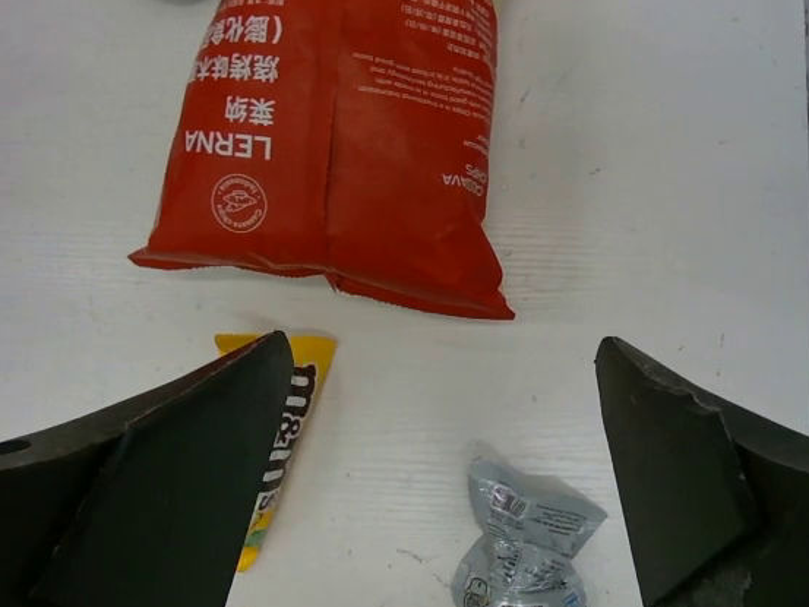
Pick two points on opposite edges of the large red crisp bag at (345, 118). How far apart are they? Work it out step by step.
True size: about 14.2 cm
Edges: (182, 115), (491, 122)
Size in the image = sqrt((491 - 182)^2 + (122 - 115)^2) = 309 px
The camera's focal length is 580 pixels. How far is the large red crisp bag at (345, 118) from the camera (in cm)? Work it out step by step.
Depth = focal length * true size / size in the image = 580 * 14.2 / 309 = 26.7 cm
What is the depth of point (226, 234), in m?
0.256
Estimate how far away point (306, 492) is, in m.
0.330
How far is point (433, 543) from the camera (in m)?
0.327
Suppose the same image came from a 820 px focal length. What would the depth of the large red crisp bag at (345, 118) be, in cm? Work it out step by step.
Depth = focal length * true size / size in the image = 820 * 14.2 / 309 = 37.7 cm
